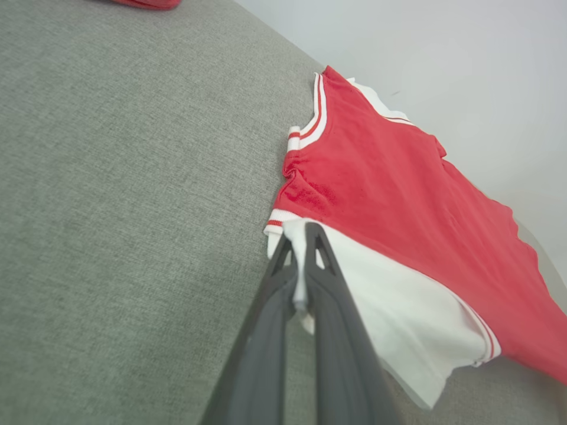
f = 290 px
Kindly provide the distance between pixel 386,226 and pixel 140,247. In mm, please.
=> About 175 mm
the depth at pixel 33,394 in mm?
=> About 96 mm
Depth estimate for pixel 297,30, please. In mm, please.
=> About 549 mm
Compute the depth of pixel 403,104 in camera coordinates. In mm, please.
=> About 614 mm
